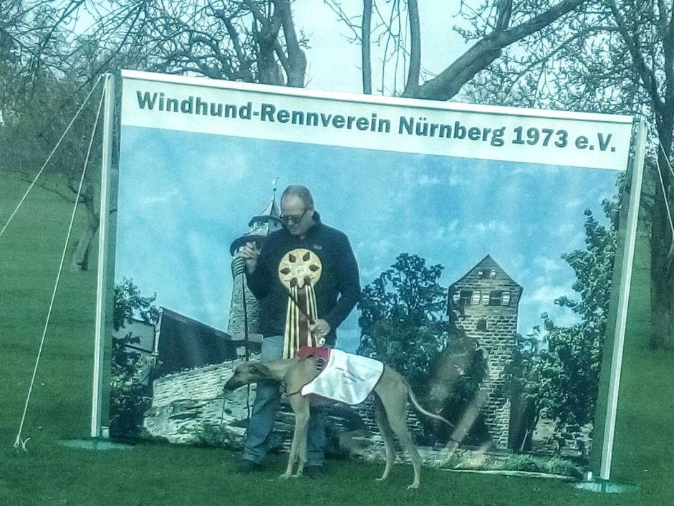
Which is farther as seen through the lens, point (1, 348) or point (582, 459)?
point (1, 348)

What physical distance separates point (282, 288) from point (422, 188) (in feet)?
4.03

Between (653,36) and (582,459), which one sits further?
(653,36)

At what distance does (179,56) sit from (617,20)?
15.1 ft

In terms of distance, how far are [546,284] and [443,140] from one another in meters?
1.26

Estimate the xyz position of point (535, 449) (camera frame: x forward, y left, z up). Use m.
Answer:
(7.87, -1.42, -1.41)

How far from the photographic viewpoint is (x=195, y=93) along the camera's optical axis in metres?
7.81

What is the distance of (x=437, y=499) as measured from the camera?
284 inches

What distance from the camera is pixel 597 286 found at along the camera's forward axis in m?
7.81

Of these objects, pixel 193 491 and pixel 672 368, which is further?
pixel 672 368

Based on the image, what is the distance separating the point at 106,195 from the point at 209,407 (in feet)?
5.64

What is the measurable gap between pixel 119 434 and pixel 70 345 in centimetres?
662

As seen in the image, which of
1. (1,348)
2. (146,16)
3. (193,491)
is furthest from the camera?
(1,348)

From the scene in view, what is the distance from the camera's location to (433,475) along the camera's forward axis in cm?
780

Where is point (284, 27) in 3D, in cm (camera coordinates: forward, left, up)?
(1100, 52, 225)

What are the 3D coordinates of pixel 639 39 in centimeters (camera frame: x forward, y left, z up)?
(1381, -381, 268)

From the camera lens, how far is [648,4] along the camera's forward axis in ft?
40.1

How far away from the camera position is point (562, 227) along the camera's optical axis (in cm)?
781

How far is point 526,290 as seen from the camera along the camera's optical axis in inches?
309

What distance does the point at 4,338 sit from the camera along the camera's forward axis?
47.7ft

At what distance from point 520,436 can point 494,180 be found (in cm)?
184

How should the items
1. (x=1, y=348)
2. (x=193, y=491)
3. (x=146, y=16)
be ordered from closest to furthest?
(x=193, y=491)
(x=146, y=16)
(x=1, y=348)

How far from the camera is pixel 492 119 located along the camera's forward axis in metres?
7.66
